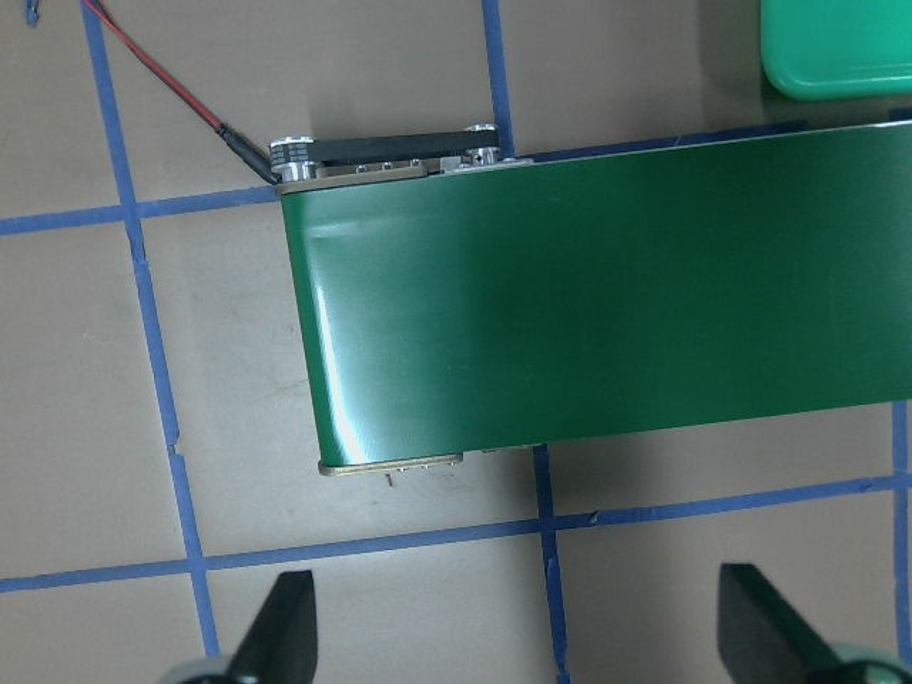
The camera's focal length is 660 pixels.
The TCP must translate sideways to align with the black connector at (251, 156), by 14cm to the left.
For the fingertips to be even with the black connector at (251, 156), the arm must advance 26cm.
